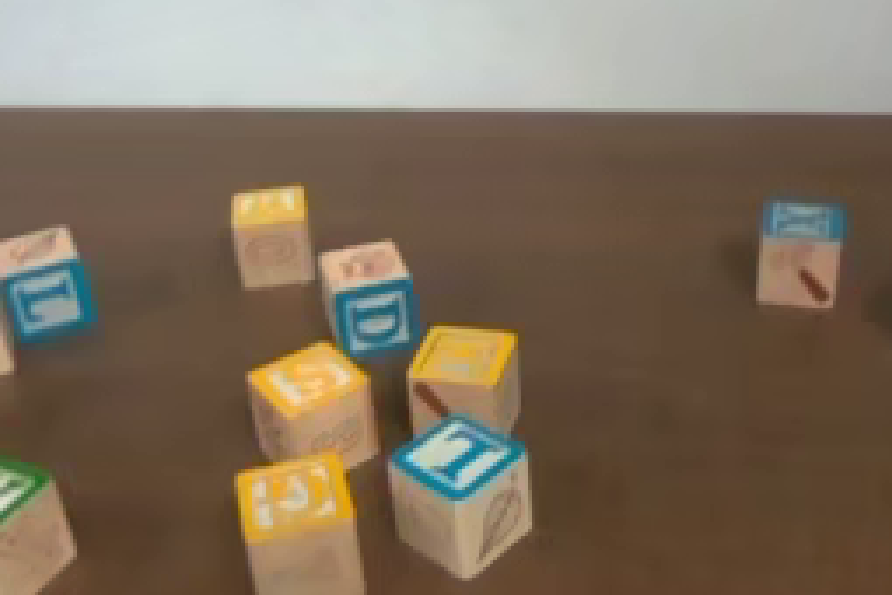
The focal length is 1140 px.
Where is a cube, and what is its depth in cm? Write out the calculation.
Position in the image: (459, 467)
Endpoints: (403, 540), (516, 446)
Apparent span = sqrt((516 - 403)^2 + (540 - 446)^2) = 147 px
Real span ≈ 4.5 cm
Depth = focal length * real span / apparent span = 1140 * 4.5 / 147 = 34.9 cm
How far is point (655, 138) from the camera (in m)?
0.594
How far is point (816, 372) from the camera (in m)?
0.414
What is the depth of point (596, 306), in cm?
45.8
